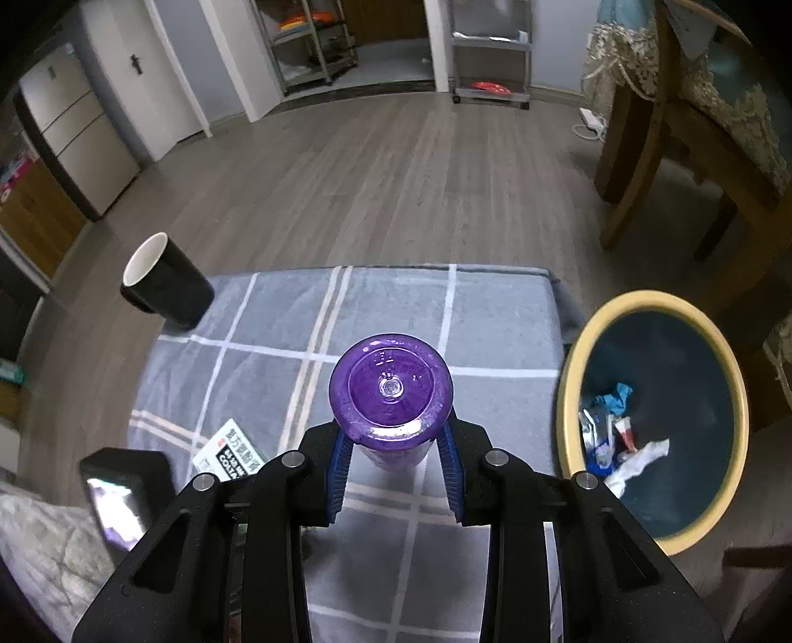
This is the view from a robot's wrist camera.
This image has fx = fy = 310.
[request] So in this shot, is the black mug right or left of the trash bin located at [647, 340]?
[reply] Left.
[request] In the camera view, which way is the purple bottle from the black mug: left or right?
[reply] Right.
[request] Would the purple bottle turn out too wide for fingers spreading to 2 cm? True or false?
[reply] True.
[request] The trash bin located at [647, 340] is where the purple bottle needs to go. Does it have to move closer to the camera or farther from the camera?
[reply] Farther.
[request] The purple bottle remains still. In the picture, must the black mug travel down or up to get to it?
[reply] Down.
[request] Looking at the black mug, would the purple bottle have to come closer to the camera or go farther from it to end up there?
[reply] Farther.
